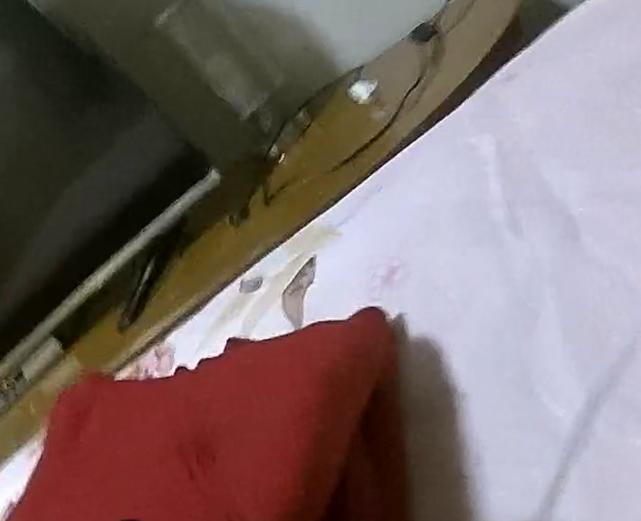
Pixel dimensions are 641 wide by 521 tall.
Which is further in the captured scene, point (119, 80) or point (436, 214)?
point (119, 80)

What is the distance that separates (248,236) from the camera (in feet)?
2.71

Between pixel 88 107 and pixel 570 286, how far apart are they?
0.74 meters

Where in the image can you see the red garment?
[204, 452]

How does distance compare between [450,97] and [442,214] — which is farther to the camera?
[450,97]

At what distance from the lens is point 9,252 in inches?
36.37

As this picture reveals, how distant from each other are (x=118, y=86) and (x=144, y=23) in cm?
26.1

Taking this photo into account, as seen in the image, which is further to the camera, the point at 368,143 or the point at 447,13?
the point at 447,13

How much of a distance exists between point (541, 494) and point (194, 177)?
2.531 feet

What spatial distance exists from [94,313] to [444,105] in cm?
62.6

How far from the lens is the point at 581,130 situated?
31.9 cm

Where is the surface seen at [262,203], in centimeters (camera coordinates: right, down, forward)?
(-7.5, -7.5, 88.1)

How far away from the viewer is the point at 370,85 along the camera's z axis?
89.6 cm

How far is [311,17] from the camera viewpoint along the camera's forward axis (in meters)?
1.05

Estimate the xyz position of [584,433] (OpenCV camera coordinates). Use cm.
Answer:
(8.2, 5.0, 19.1)

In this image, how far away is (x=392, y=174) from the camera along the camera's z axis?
1.429 feet

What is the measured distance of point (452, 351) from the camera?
0.26 metres

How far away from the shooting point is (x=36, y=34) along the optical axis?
0.79 meters
